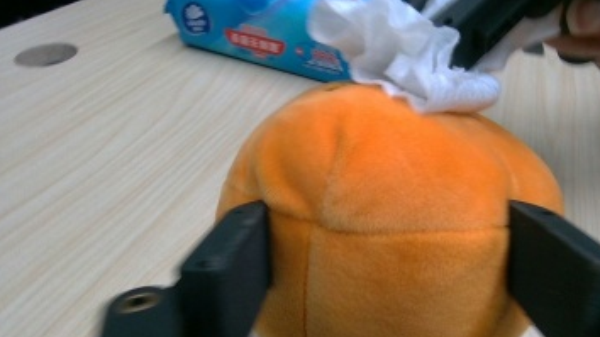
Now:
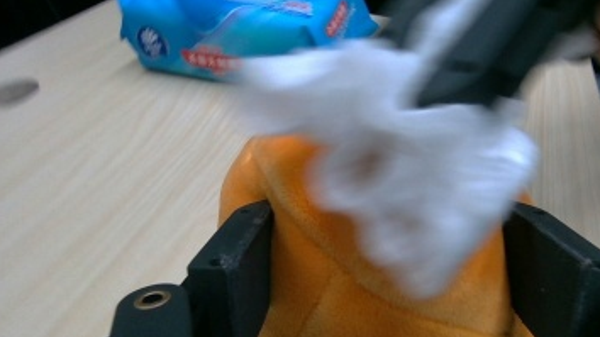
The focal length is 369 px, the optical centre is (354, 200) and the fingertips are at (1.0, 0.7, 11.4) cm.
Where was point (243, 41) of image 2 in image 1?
[289, 25]
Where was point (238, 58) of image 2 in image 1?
[281, 42]
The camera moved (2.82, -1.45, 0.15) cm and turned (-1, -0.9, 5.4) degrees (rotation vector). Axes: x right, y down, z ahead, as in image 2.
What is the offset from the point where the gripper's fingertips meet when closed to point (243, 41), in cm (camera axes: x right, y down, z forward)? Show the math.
In image 1: (289, 25)
Lens distortion: small
Without the rotation = (289, 25) rotated by (1, 0.9, -5.4) degrees = (278, 24)
Shift in x = 278 - 243 = 35 px
Pixels from centre = 278 - 354 = -76 px
Depth = (focal length · move right - pixels from centre · move ahead) / shift = (369 · 2.82 - (-76) · 0.15) / 35 = (1040.58 - (-11.4)) / 35 = 1051.98 / 35 = 30.1 cm
Right of the camera = (x - centre x) · depth / focal length = (243 - 354) · 30.1 / 369 = -9.1 cm
Down from the camera = (y - centre y) · depth / focal length = (41 - 200) · 30.1 / 369 = -13.0 cm
From the fingertips = (right, down, depth) - fingertips = (-9.1, -13.0, 30.1) - (1.0, 0.7, 11.4) = (-10.1, -13.7, 18.7) cm
Between the fingers? no
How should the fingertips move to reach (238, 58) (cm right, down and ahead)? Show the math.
In image 1: (281, 42)
Lens distortion: small
Without the rotation = (281, 42) rotated by (1, 0.9, -5.4) degrees = (272, 42)
Shift in x = 272 - 238 = 34 px
Pixels from centre = 272 - 354 = -82 px
Depth = (focal length · move right - pixels from centre · move ahead) / shift = (369 · 2.82 - (-82) · 0.15) / 34 = (1040.58 - (-12.3)) / 34 = 1052.88 / 34 = 31.0 cm
Right of the camera = (x - centre x) · depth / focal length = (238 - 354) · 31.0 / 369 = -9.7 cm
Down from the camera = (y - centre y) · depth / focal length = (58 - 200) · 31.0 / 369 = -11.9 cm
From the fingertips = (right, down, depth) - fingertips = (-9.7, -11.9, 31.0) - (1.0, 0.7, 11.4) = (-10.7, -12.6, 19.6) cm
Between the fingers? no
